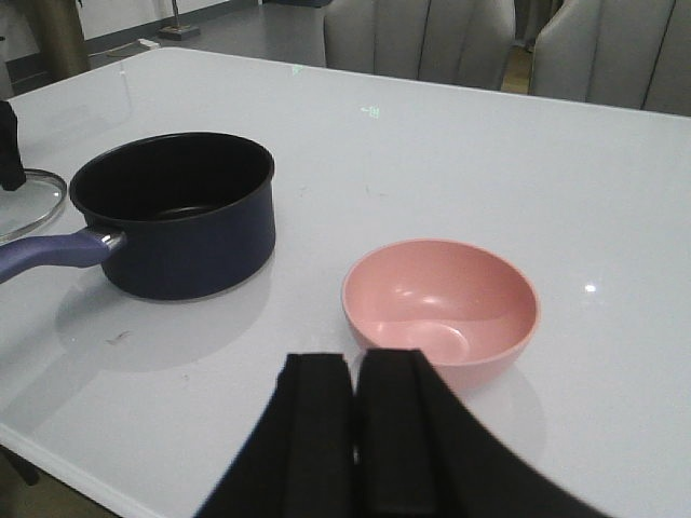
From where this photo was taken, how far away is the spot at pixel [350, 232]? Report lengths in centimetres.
about 53.9 centimetres
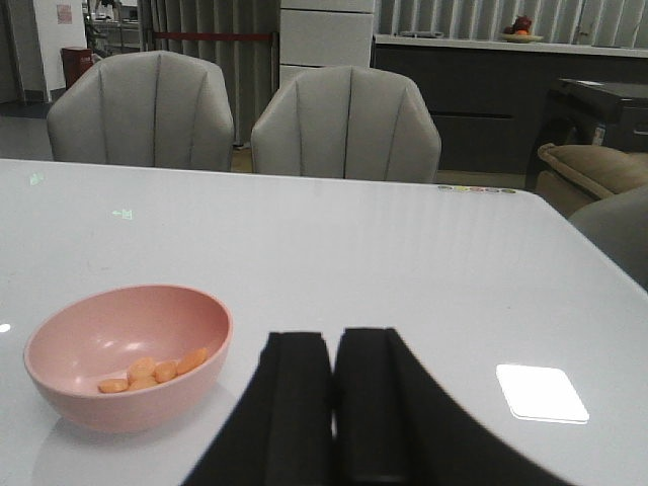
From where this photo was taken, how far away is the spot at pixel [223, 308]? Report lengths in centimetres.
about 37.9 centimetres
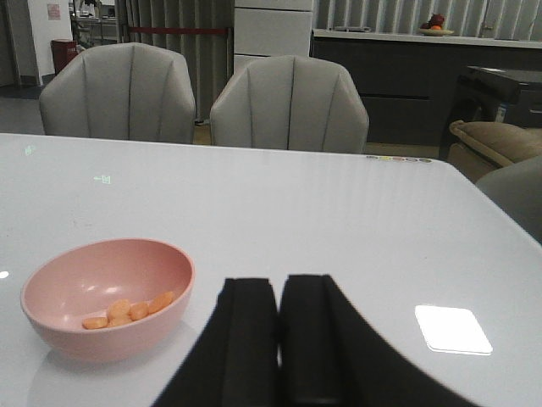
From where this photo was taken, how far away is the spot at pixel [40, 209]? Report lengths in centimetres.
about 59.4 centimetres
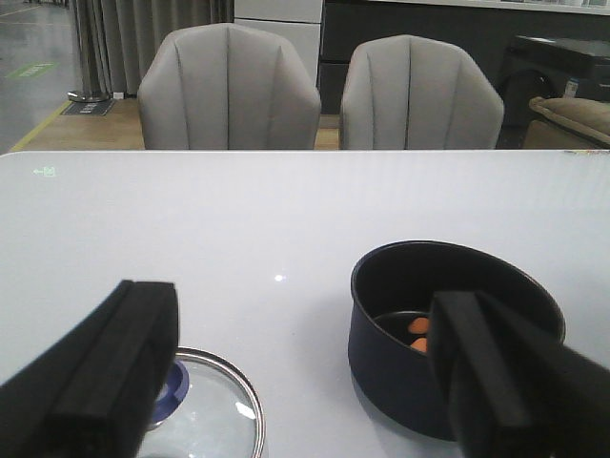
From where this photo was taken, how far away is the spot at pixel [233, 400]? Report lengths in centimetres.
about 38.3 centimetres
